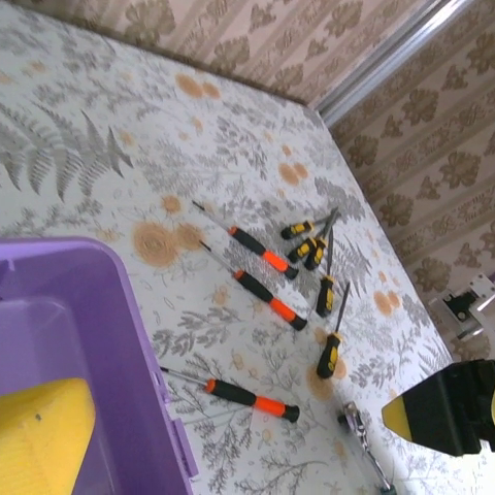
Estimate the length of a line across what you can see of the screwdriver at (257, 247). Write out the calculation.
Physical size ≈ 14.3 cm
Edge pixels: (192, 200), (295, 275)
Size in pixels = √((295 − 192)² + (275 − 200)²) = 127 px
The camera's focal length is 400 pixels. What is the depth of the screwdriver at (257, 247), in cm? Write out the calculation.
Depth = focal length × physical size / size in pixels = 400 × 14.3 / 127 = 45.0 cm
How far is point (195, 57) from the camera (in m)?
0.583
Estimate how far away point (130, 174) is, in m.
0.384
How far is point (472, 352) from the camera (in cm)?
70.2
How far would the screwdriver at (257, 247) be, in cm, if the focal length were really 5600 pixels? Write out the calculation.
Depth = focal length × physical size / size in pixels = 5600 × 14.3 / 127 = 630.6 cm
